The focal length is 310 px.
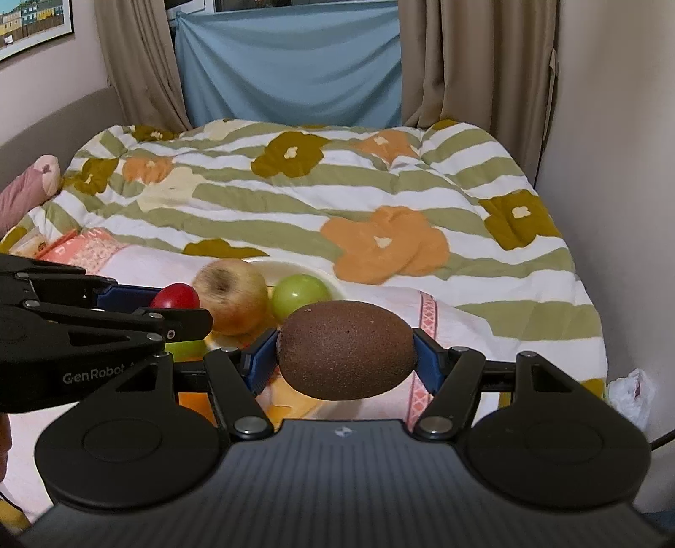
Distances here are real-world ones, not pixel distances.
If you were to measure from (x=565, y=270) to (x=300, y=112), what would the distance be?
1.32 meters

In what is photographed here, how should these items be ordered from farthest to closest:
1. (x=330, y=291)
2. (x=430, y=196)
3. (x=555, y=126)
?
(x=555, y=126)
(x=430, y=196)
(x=330, y=291)

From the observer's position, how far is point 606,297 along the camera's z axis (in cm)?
65.0

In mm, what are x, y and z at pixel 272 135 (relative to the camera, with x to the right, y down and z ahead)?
(-244, -445, 1038)

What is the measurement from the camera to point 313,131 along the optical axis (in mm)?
1055

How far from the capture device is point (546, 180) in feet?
3.51

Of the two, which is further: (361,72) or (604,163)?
(361,72)

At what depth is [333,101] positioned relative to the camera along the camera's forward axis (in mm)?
1343

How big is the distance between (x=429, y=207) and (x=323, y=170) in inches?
11.88

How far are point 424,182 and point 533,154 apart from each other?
2.369 feet

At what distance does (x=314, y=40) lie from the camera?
1162mm

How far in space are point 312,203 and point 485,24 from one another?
90.0cm

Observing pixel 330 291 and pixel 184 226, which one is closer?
pixel 330 291

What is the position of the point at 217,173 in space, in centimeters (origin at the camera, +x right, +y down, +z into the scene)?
(-40.2, -28.3, 93.6)

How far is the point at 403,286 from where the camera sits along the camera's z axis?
0.59m

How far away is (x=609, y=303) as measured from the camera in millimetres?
631

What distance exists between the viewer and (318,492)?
4.0 cm

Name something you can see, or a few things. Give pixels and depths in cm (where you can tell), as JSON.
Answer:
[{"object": "brown kiwi", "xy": [346, 350], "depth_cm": 11.4}, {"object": "white bag", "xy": [633, 394]}]
